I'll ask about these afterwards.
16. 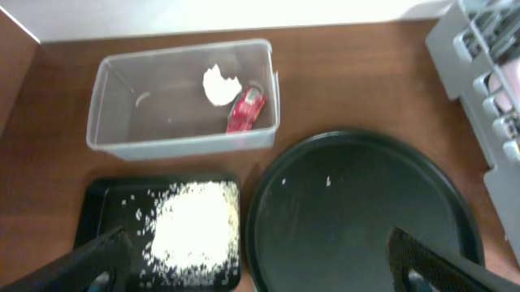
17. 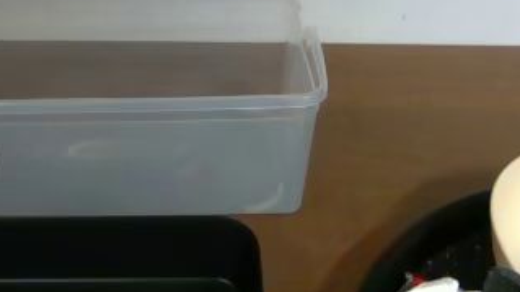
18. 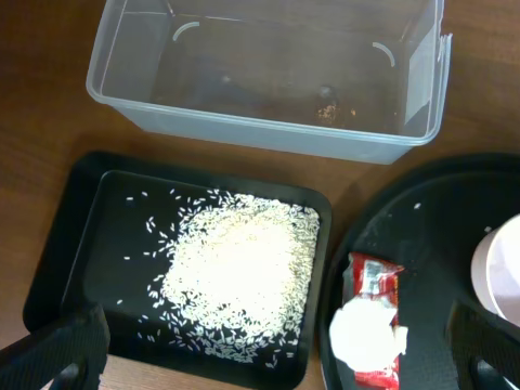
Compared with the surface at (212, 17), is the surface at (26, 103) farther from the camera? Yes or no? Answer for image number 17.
No.
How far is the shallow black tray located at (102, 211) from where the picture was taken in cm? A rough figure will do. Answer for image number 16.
Looks like 47 cm.
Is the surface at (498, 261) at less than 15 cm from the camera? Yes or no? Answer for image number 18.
No.
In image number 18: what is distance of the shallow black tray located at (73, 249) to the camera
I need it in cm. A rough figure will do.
The shallow black tray located at (73, 249) sits about 39 cm away.
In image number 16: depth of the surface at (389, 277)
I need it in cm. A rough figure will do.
The surface at (389, 277) sits about 41 cm away.
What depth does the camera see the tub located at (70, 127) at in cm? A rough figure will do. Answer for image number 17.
Roughly 30 cm.
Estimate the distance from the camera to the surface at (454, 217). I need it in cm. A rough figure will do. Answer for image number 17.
It's 35 cm away.
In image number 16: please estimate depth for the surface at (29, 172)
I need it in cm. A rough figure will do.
I'd say 52 cm.
